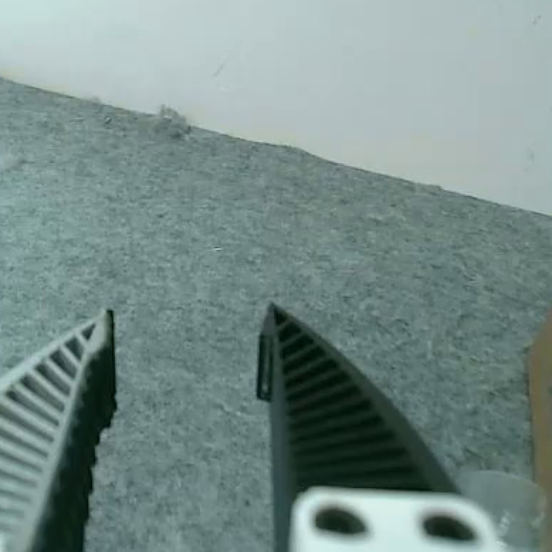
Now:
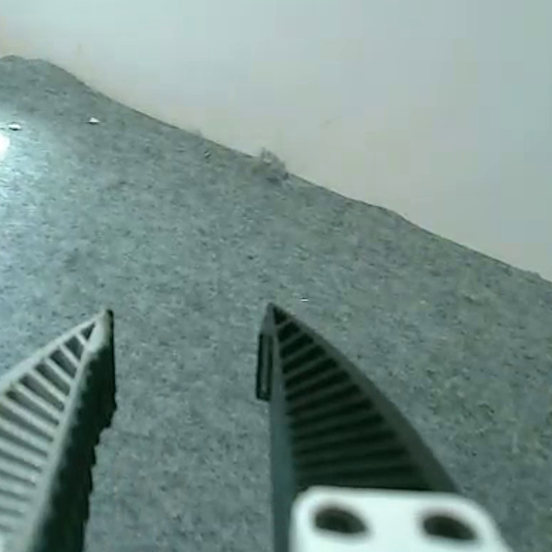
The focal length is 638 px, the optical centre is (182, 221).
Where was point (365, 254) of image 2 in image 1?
[273, 194]
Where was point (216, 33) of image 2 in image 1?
out of view
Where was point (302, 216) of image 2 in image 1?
[209, 167]
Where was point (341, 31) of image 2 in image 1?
out of view
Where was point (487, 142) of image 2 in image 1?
[373, 66]
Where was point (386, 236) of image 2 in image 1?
[293, 173]
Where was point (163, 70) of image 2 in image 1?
[49, 40]
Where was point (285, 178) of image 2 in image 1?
[188, 131]
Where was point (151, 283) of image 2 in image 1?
[61, 258]
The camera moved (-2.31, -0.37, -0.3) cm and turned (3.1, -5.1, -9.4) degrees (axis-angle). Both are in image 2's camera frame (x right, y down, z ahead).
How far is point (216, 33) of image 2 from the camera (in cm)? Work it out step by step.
Same point in image 1: out of view, so can't triangulate
Depth by eye ≈ 51.3 cm
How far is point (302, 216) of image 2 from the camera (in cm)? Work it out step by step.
Same point in image 1: (209, 167)
Lens distortion: small
Corrected for the turn = (209, 167) rotated by (-3.1, 5.1, 9.4) degrees = (272, 211)
Disparity in x = 272 − 302 = -30 px
Pixels from centre = 272 − 182 = 90 px
Depth = (focal length × move right − pixels from centre × move ahead) / disparity = (638 × (-2.31) − 90 × (-0.3)) / (-30) = (-1473.78 − (-27)) / (-30) = -1446.78 / (-30) = 48.2 cm
